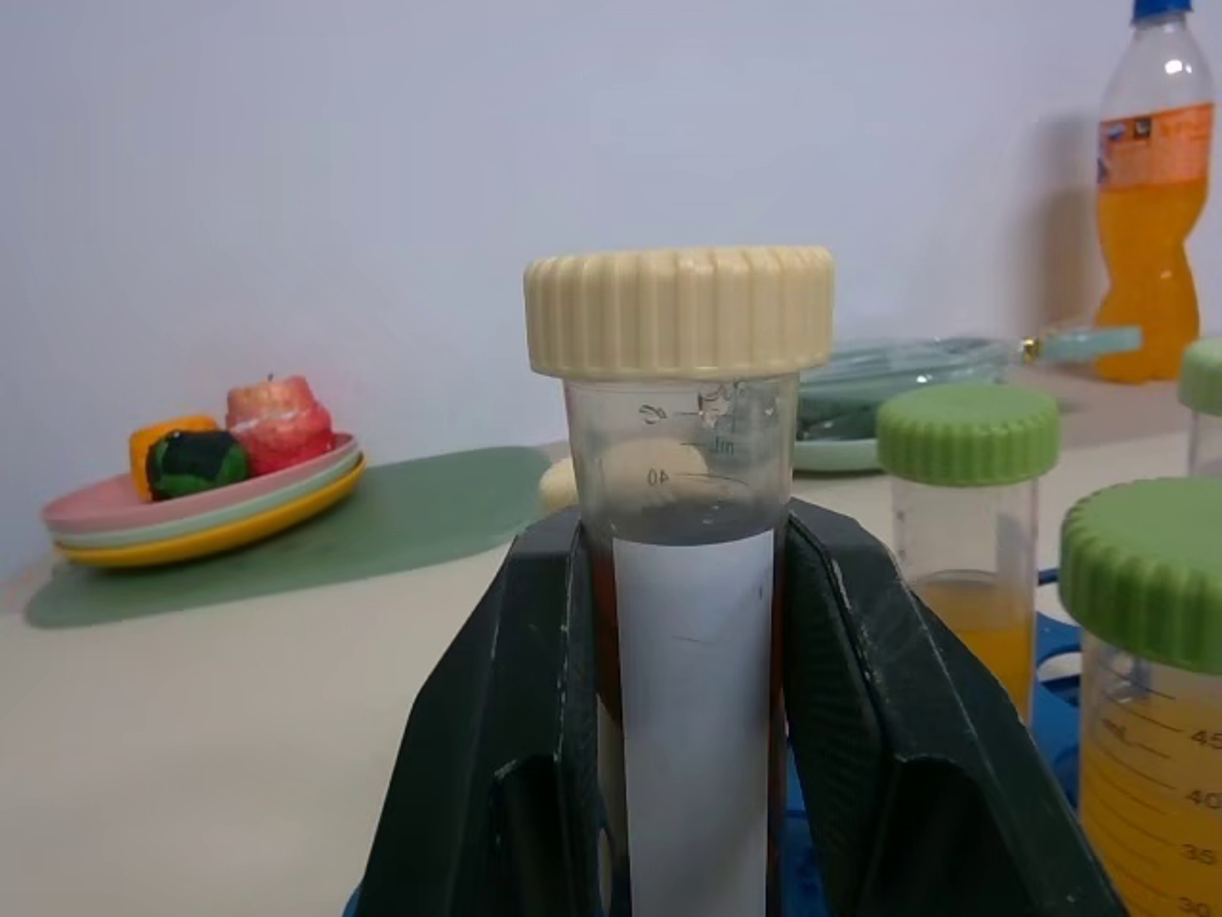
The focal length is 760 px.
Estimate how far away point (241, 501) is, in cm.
44.7
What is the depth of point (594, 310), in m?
0.073
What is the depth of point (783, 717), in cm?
8.9
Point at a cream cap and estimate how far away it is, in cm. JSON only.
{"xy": [659, 314], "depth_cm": 7.0}
